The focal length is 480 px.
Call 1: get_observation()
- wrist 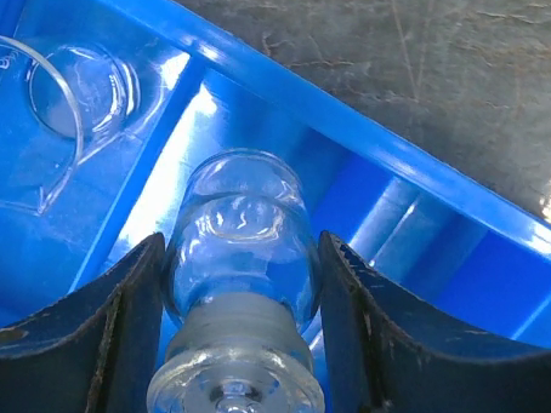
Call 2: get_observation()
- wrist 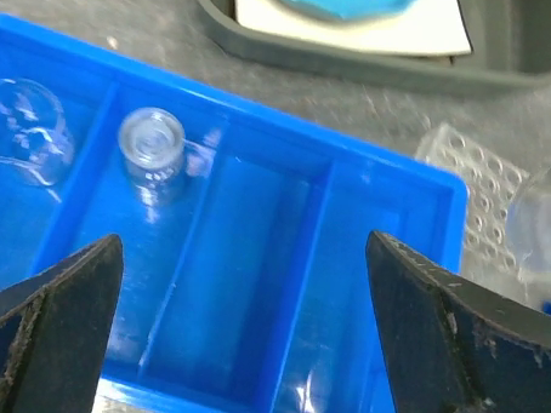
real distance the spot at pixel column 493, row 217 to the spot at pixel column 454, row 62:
15.2 cm
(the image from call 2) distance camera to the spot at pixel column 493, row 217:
43.3 cm
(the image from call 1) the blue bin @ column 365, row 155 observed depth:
14.3 cm
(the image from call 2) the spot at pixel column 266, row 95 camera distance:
41.5 cm
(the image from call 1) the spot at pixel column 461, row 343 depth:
6.8 cm
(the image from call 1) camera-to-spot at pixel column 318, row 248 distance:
14.0 cm
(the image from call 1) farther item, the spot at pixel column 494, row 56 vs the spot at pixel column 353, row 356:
the spot at pixel column 494, row 56
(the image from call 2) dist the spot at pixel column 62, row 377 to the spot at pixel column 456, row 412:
8.0 cm
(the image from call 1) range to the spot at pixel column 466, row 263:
24.8 cm
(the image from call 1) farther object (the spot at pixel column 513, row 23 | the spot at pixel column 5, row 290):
the spot at pixel column 5, row 290
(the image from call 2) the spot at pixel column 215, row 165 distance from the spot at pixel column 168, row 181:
6.5 cm
